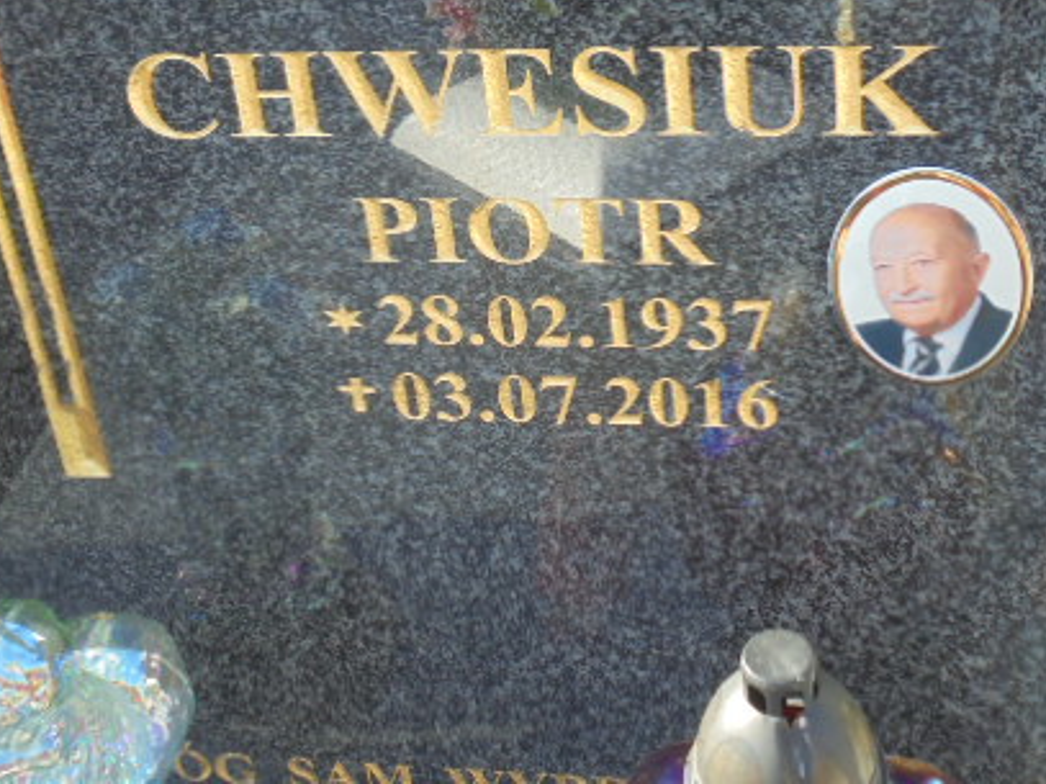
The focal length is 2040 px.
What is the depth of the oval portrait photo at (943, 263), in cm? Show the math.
Opposite edges: (931, 169), (931, 382)
Actual span ≈ 9.5 cm
Apparent span = 382 − 169 = 213 px
Depth = focal length × actual span / apparent span = 2040 × 9.5 / 213 = 91.0 cm
